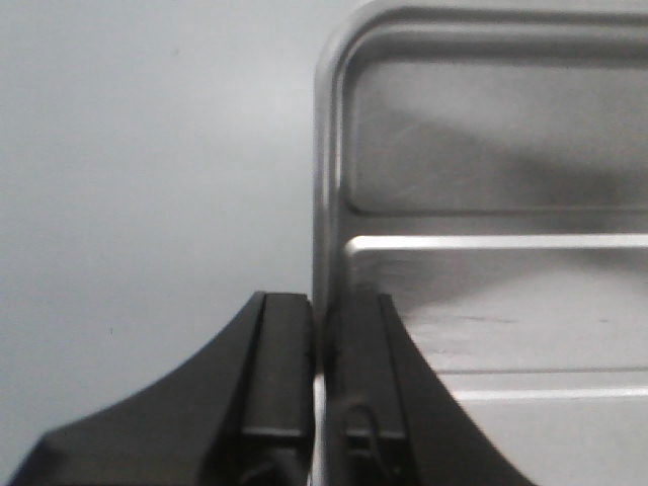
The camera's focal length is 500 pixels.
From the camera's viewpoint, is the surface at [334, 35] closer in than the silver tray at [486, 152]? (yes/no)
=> yes
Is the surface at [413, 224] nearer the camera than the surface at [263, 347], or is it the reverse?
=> surface at [263, 347]
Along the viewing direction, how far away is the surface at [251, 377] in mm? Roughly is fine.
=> 83
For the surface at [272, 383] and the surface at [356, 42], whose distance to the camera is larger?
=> surface at [356, 42]
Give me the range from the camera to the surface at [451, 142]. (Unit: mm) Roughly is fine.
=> 136
